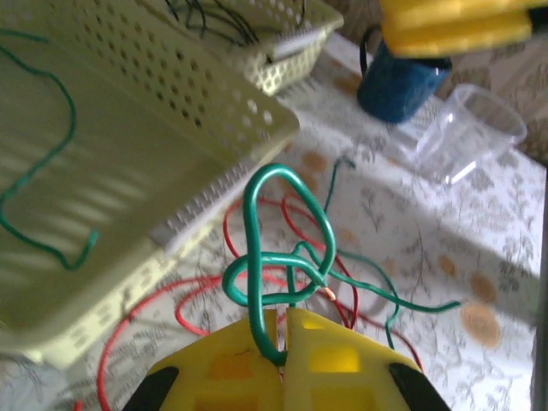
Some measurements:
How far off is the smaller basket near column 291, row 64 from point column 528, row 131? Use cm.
approx. 42.4 centimetres
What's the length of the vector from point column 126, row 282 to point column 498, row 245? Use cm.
approx. 37.5 centimetres
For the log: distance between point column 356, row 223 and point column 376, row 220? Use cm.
approx. 2.4 centimetres
